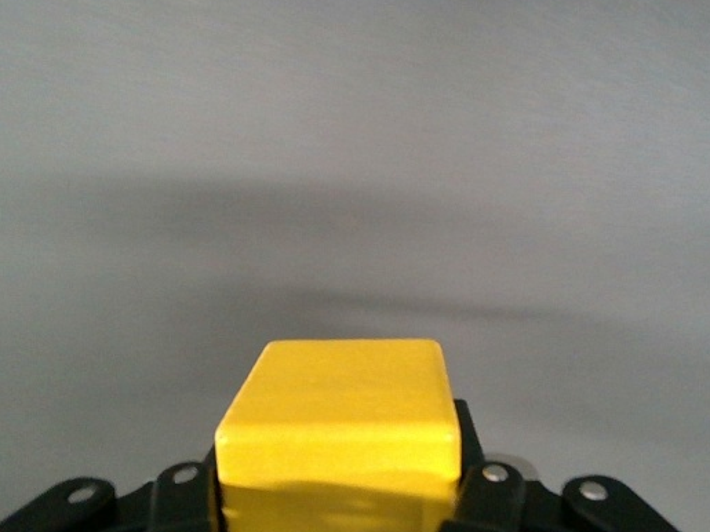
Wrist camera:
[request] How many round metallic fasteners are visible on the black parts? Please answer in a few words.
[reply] Four fasteners
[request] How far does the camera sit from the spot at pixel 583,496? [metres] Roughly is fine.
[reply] Approximately 0.11 meters
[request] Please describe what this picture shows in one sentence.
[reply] The picture shows a yellow block with rounded edges between black mechanical parts fitted with metal fasteners, against a plain grey surface with soft shadows.
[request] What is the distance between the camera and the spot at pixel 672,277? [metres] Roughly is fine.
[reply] Approximately 0.24 meters
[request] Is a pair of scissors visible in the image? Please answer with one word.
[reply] No
